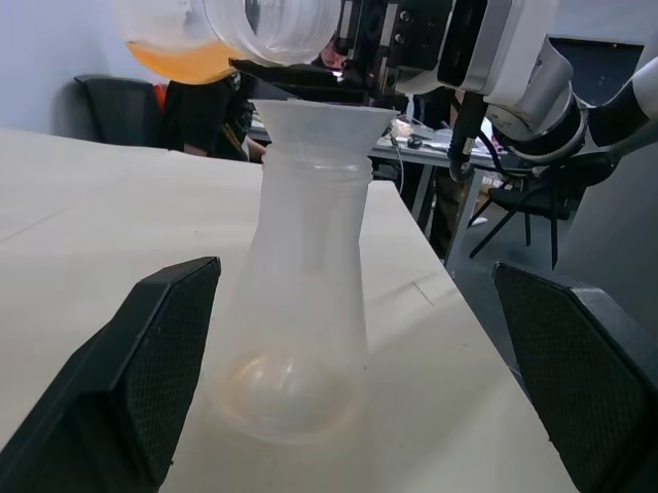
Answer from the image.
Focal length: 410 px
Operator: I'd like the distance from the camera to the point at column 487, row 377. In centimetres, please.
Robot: 25.1 cm.
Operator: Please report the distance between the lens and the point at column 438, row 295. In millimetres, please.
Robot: 347 mm.
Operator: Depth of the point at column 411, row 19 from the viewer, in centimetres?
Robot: 15.9 cm.
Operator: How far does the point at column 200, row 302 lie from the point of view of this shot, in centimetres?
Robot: 8.4 cm.
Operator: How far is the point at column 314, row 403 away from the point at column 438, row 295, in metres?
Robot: 0.183 m.
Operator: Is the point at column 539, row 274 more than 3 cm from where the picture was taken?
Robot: Yep.
